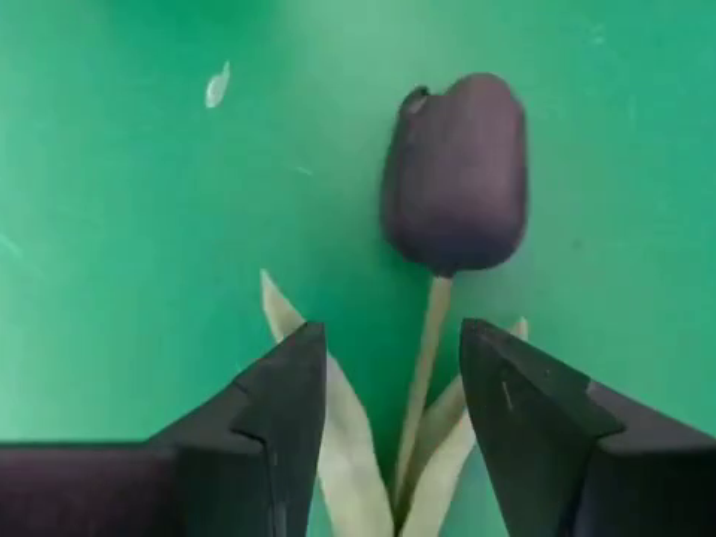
The black-headed flower near (452, 170) sits 1.6in from the gripper's fingertips.
